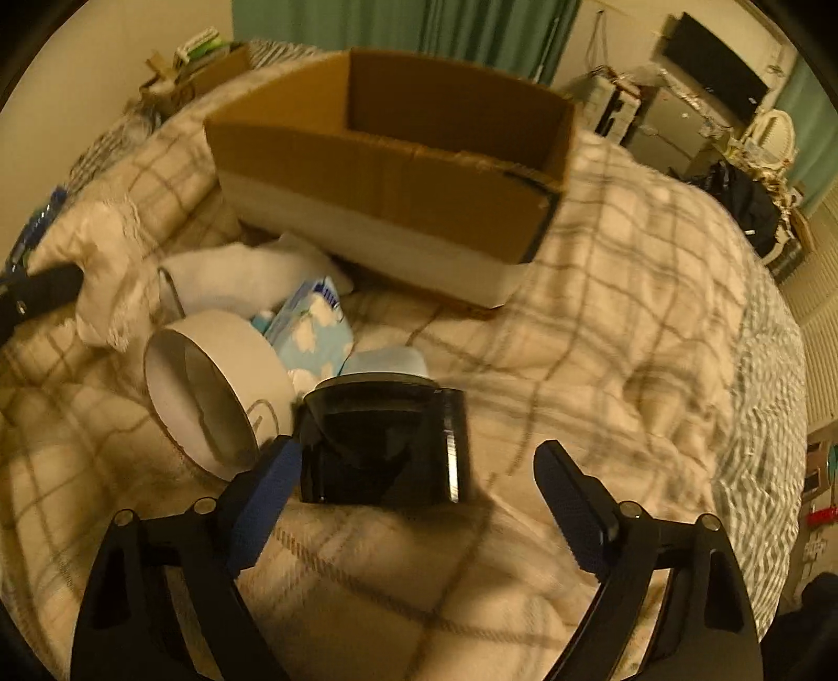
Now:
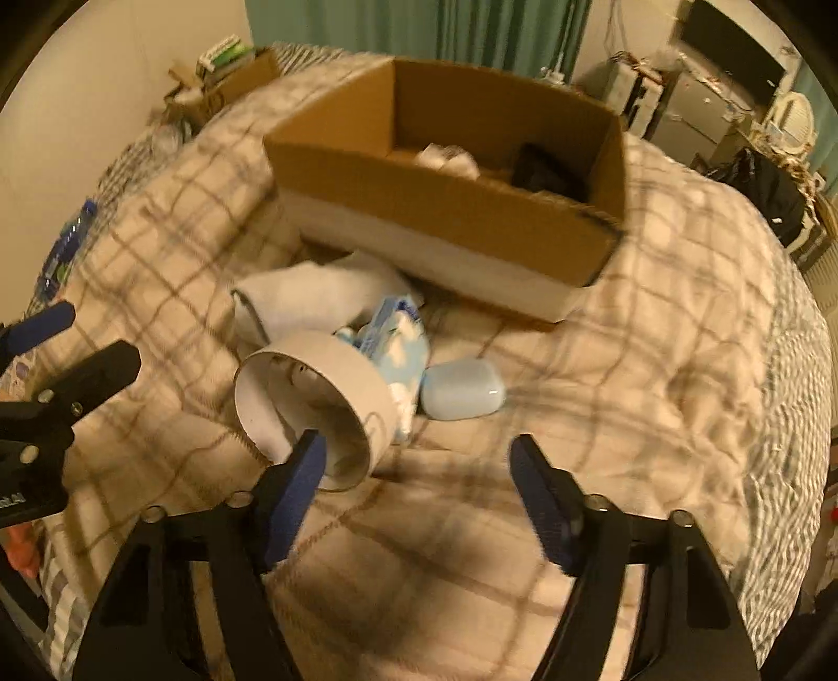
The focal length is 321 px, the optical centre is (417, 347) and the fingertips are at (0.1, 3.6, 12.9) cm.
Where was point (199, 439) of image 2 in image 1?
[121, 421]
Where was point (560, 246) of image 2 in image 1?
[489, 217]
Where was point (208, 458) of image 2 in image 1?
[126, 439]
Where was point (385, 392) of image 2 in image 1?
[284, 378]
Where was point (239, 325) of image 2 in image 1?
[165, 305]
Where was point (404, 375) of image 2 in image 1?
[311, 361]
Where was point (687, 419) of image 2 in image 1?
[646, 420]
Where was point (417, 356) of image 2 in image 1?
[334, 342]
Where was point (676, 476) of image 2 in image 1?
[631, 482]
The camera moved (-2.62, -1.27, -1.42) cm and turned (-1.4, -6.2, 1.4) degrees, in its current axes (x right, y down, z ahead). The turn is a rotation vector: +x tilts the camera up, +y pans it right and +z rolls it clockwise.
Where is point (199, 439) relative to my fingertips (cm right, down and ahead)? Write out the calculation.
Same point in image 1: (121, 421)
Lens distortion: too large to triangulate
Depth ≈ 17.2 cm
Right of the camera ≈ -14.7 cm
Down from the camera ≈ 6.2 cm
Offset = (right, down, depth) - fingertips = (-14.7, 6.2, 17.2) - (0.1, 3.6, 12.9) = (-14.8, 2.6, 4.3) cm
Between the fingers? no
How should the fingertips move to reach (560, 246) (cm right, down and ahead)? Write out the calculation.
Same point in image 1: (489, 217)
Lens distortion: large, but it mostly cancels out here
With the camera's turn undone = (489, 217) rotated by (1.4, 6.2, -1.4) degrees = (524, 201)
Disparity in y = 201 - 246 = -45 px
Pixels from centre = 201 - 347 = -146 px
Depth = (focal length × move down - pixels from centre × move ahead) / disparity = (321 × (-1.27) - (-146) × (-1.42)) / (-45) = (-407.67 - 207.32) / (-45) = -614.99 / (-45) = 13.7 cm
Right of the camera ≈ 6.8 cm
Down from the camera ≈ -4.8 cm
Offset = (right, down, depth) - fingertips = (6.8, -4.8, 13.7) - (0.1, 3.6, 12.9) = (6.7, -8.4, 0.8) cm
Between the fingers? no
